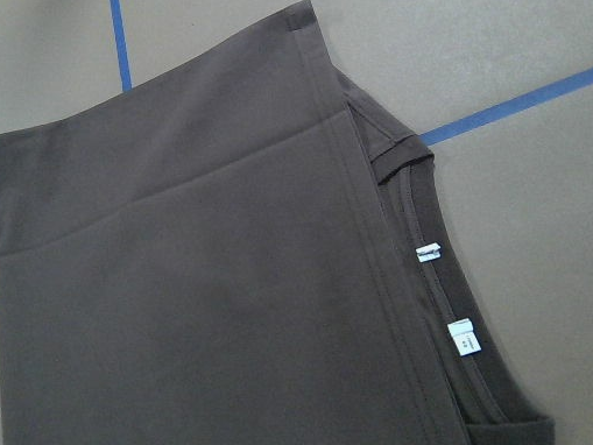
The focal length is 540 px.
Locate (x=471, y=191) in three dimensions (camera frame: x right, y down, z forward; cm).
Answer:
(10.9, -1.9, 34.4)

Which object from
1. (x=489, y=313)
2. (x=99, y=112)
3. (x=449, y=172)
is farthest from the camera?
(x=99, y=112)

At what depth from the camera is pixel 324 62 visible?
1.341 feet

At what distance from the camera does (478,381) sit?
1.018ft

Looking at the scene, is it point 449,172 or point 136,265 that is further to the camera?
point 136,265

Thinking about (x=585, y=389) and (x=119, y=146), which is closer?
(x=585, y=389)

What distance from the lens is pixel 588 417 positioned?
290 mm

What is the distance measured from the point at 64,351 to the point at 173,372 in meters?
0.102

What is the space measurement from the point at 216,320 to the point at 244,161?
12.1cm

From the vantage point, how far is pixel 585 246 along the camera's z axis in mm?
313

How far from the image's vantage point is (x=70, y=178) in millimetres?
464

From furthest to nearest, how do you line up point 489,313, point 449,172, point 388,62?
point 388,62 → point 449,172 → point 489,313

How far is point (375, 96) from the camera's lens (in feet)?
1.272

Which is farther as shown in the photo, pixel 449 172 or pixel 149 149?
pixel 149 149

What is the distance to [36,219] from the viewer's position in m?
0.463

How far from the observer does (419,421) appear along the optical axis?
314 millimetres

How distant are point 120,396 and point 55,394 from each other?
0.061 m

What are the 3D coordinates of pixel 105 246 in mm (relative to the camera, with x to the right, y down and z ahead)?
(-155, 19, 430)

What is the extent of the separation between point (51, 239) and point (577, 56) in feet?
1.367

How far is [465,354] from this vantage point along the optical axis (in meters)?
0.316

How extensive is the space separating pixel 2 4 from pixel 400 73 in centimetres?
46.1

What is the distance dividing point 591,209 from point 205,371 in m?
0.261

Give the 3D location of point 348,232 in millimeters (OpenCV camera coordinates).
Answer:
(35, 7, 362)
